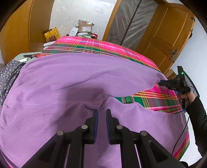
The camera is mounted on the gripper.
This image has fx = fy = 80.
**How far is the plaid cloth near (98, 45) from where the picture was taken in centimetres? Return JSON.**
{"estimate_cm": 39.5}

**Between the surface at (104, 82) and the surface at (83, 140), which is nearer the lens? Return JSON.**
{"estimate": "surface at (83, 140)"}

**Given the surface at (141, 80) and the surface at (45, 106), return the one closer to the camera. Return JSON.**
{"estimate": "surface at (45, 106)"}

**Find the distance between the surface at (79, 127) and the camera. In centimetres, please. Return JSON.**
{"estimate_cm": 7.3}

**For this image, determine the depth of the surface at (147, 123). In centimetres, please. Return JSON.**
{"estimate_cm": 16.0}

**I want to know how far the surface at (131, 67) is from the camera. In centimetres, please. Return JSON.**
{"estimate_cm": 31.7}

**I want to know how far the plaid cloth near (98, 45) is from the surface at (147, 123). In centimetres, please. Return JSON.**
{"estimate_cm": 43.2}

